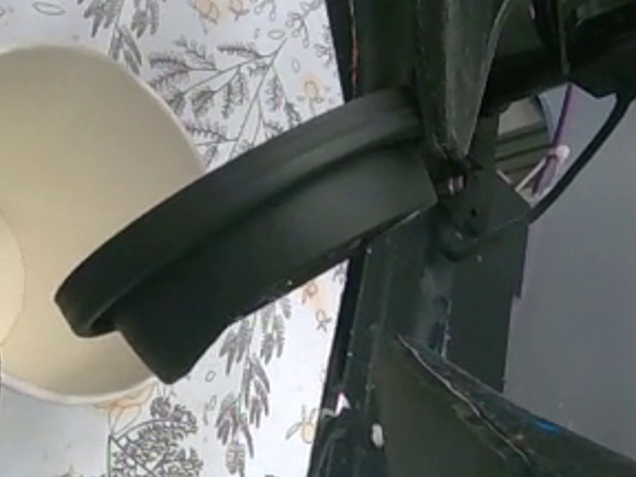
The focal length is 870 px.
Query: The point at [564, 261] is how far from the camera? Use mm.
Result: 567 millimetres.
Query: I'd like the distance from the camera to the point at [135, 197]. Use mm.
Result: 246 millimetres.
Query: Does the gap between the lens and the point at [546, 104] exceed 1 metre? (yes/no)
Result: No.
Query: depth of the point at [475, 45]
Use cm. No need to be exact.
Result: 17 centimetres.
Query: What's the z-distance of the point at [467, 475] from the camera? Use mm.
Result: 106 millimetres.
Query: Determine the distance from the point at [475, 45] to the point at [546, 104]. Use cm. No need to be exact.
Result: 44 centimetres.
